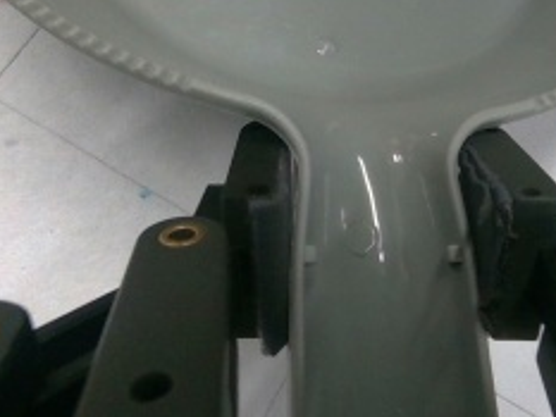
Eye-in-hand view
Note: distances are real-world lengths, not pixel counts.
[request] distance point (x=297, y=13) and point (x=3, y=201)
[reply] The real-world distance between point (x=297, y=13) and point (x=3, y=201) is approximately 0.080 m.
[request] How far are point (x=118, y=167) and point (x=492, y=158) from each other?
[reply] The segment joining point (x=118, y=167) and point (x=492, y=158) has a length of 0.084 m.
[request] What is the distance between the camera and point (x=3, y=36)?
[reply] From where the picture was taken, point (x=3, y=36) is about 0.127 m away.
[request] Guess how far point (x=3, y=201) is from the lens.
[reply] In this image, the depth of point (x=3, y=201) is roughly 0.122 m.
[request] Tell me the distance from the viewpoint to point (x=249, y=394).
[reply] Point (x=249, y=394) sits 0.116 m from the camera.
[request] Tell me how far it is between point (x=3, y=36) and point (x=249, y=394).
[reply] distance from point (x=3, y=36) to point (x=249, y=394) is roughly 0.100 m
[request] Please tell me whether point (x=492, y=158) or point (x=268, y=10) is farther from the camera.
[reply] For point (x=492, y=158) versus point (x=268, y=10), the deeper object is point (x=268, y=10).
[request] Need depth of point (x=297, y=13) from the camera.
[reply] The distance from the camera to point (x=297, y=13) is 0.125 m.
